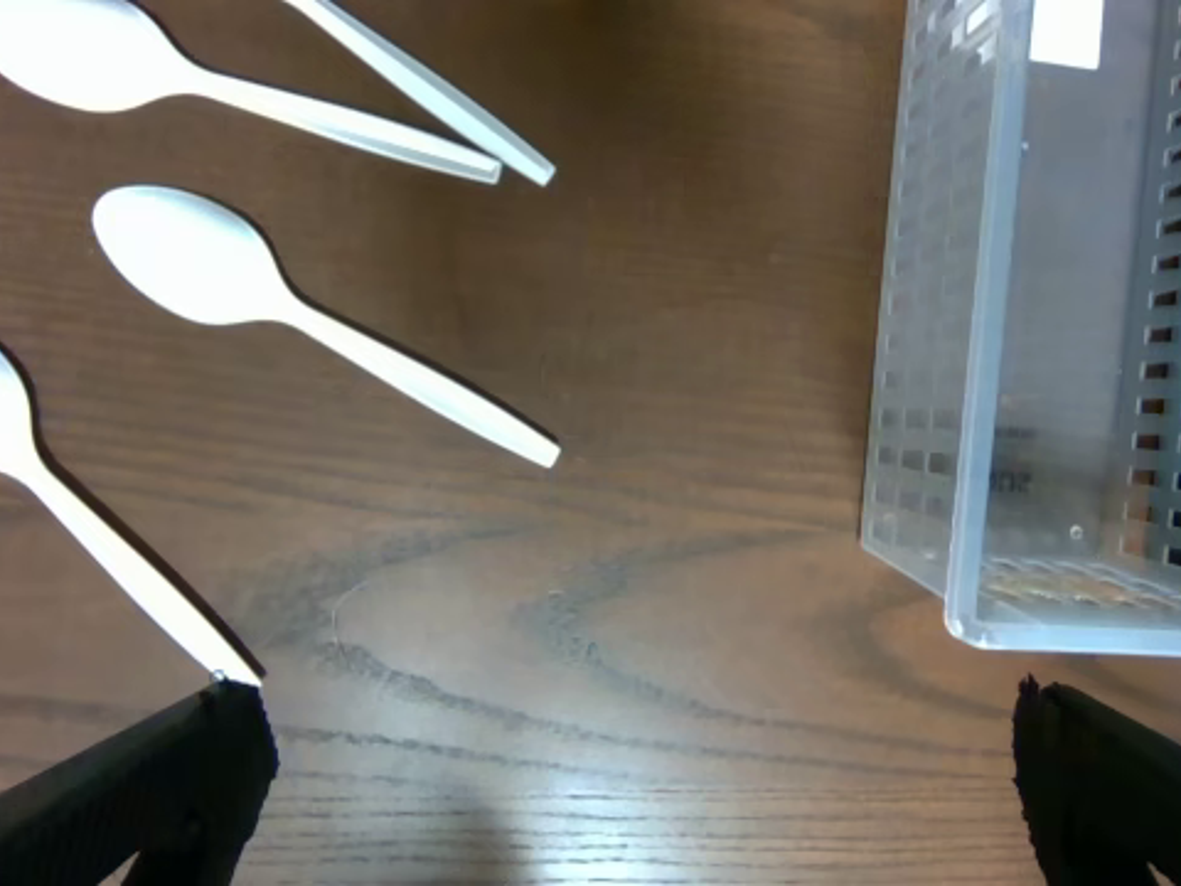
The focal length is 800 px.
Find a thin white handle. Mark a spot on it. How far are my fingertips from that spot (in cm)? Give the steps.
Where the fingertips would meet: at (626, 727), depth ≈ 9.5 cm
Thin white handle: at (389, 365), depth ≈ 27.0 cm
Forward = object depth - fingertip depth = 27.0 - 9.5 = 17.5 cm
Right of the fingertips ≈ -8.2 cm
Down from the fingertips ≈ -6.0 cm
Distance = sqrt(forward^2 + right^2 + down^2) = sqrt(17.5^2 + (-8.2)^2 + (-6.0)^2) = 20.2 cm
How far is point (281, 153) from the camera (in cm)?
26.2
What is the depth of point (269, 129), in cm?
26.1
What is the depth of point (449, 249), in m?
0.271
